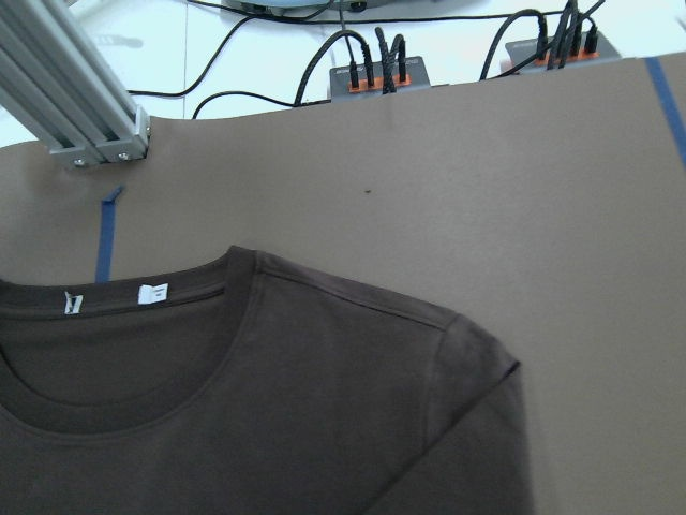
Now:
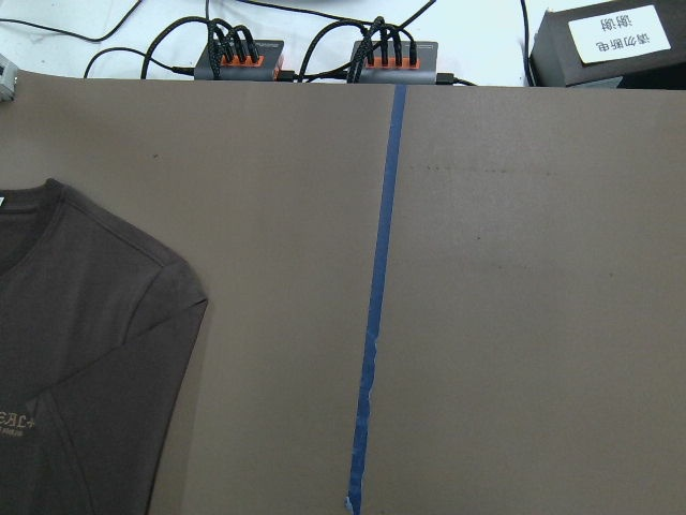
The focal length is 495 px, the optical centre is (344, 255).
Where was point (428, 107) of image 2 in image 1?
out of view
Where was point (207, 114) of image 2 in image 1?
[420, 130]
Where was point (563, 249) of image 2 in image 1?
out of view
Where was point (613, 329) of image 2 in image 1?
out of view
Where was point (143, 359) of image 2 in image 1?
[462, 468]
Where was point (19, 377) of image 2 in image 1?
out of view
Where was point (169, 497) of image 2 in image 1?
out of view
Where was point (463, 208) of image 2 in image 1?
out of view
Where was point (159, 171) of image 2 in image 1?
[381, 208]
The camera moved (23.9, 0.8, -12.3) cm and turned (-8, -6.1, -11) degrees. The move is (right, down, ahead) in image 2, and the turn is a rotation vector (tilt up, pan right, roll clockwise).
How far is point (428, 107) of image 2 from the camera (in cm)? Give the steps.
In image 1: out of view, so can't triangulate
Depth by eye: about 42.9 cm
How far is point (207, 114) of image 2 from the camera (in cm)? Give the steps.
In image 1: (420, 130)
Lens distortion: small
With the camera's turn undone = (420, 130) rotated by (8, 6.1, 11) degrees = (511, 73)
Disparity in x = 511 - 207 = 304 px
Pixels from centre = 511 - 344 = 167 px
Depth = (focal length * move right - pixels from centre * move ahead) / disparity = (495 * 23.9 - 167 * (-12.3)) / 304 = (11830.5 - (-2054.1)) / 304 = 13884.6 / 304 = 45.7 cm
